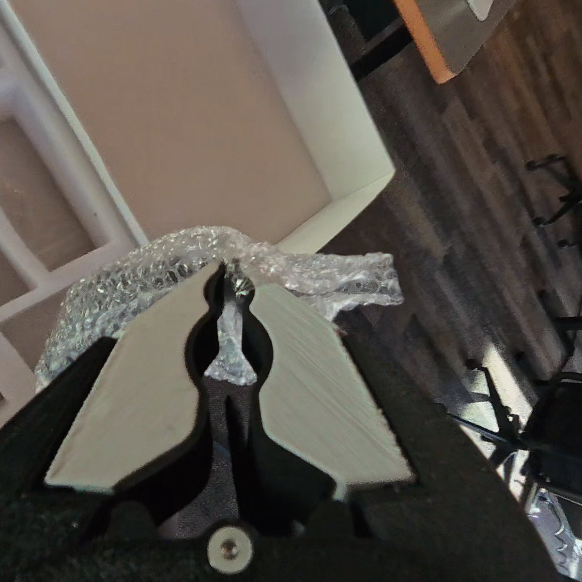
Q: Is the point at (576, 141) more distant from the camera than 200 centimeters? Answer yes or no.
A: Yes
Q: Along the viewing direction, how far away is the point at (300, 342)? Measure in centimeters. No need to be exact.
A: Its depth is about 9 centimeters.
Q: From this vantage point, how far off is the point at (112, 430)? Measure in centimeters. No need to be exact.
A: It's roughly 7 centimeters from the lens.
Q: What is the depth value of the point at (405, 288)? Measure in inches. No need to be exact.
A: Around 75 inches.
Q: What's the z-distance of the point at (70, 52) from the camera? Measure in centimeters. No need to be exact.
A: The camera is 31 centimeters from the point at (70, 52).
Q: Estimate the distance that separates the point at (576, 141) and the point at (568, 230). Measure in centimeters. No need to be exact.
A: Approximately 82 centimeters.
